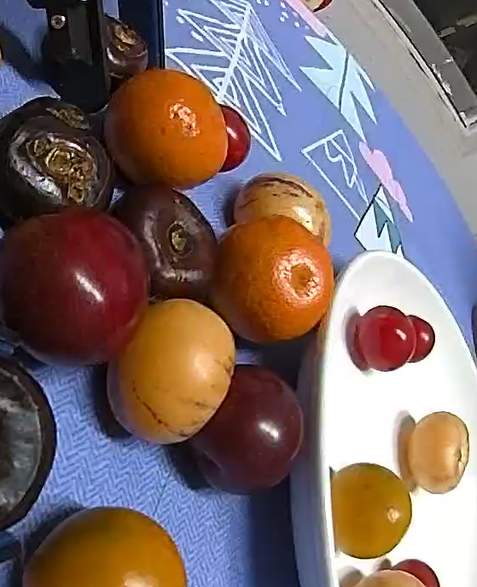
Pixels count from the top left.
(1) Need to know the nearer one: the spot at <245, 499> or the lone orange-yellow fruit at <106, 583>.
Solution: lone orange-yellow fruit at <106, 583>
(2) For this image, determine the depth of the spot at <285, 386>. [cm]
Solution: 16.2
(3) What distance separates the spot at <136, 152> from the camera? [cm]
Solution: 16.5
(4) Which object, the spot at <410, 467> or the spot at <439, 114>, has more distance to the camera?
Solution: spot at <439, 114>
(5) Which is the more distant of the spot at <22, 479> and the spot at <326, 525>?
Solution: spot at <326, 525>
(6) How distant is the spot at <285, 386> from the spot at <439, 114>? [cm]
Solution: 144.6
